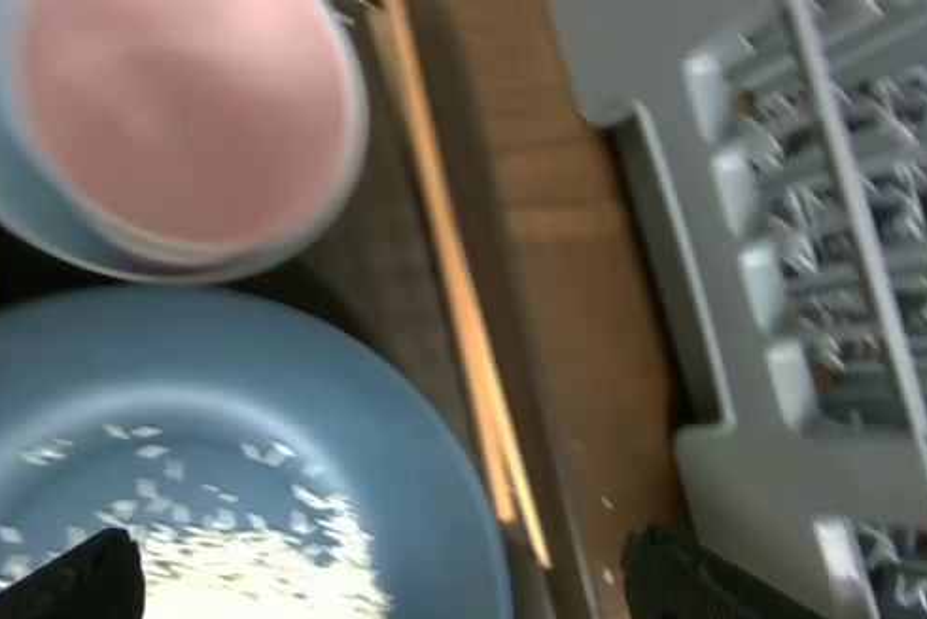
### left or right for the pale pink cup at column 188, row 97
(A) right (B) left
(B)

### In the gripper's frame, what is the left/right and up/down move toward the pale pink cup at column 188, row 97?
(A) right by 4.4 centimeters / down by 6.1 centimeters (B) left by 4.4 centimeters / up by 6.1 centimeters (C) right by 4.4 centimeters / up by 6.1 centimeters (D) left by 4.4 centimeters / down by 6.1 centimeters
(B)

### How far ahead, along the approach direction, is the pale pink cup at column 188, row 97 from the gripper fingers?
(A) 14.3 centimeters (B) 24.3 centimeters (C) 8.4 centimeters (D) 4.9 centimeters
(C)

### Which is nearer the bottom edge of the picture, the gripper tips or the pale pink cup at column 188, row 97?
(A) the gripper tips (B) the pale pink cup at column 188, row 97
(A)

